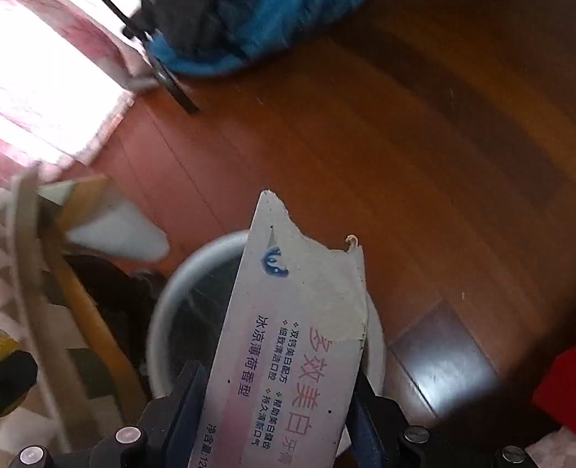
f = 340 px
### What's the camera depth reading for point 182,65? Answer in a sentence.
It's about 74.3 centimeters away.

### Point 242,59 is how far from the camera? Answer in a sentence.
The depth is 72.2 centimeters.

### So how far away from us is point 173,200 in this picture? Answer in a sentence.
It's 77.1 centimeters away.

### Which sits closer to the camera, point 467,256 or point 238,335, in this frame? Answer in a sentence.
Pretty sure it's point 238,335.

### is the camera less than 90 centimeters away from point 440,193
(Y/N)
Y

